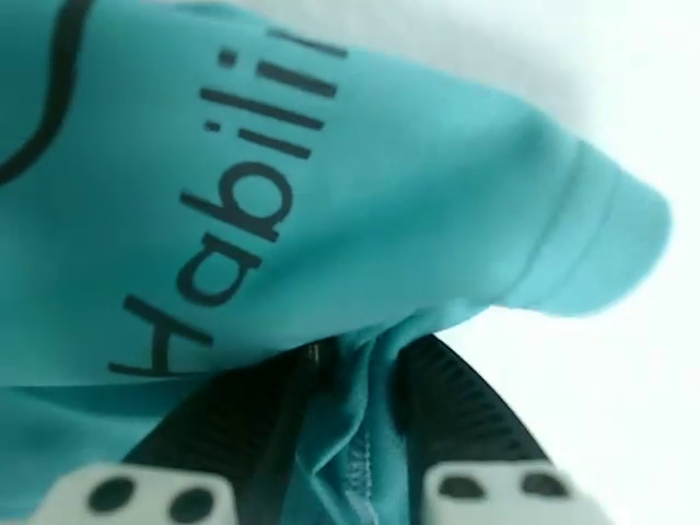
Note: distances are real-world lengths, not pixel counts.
Measure pixel [209, 441] to pixel [265, 284], straight line. A rough figure will do. Tell me briefly. I'd say 4 centimetres.
Taking depth into account, what's the distance between pixel [237, 410] and pixel [493, 474]? A rough figure will do. Tell me briefly. approx 5 centimetres
How far away does pixel [570, 417] sit from the point where this was shot? A rough figure will do. Tell me briefly. About 14 centimetres.
How much distance separates the camera from pixel [265, 284]? A rough figure will do. Tell me briefly. Its depth is about 11 centimetres.
Tell me which of pixel [42, 403] and pixel [493, 474] is more distant from the lens. Tell me briefly. Pixel [42, 403] is further.
